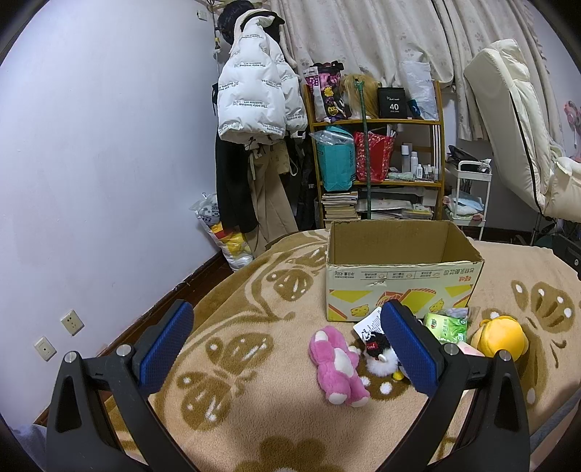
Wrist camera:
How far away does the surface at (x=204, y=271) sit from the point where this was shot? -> 49.9 in or so.
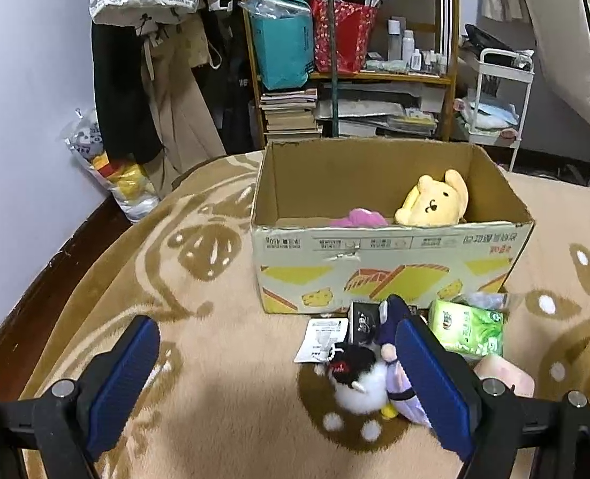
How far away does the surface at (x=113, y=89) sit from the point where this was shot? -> 31.7 in or so.
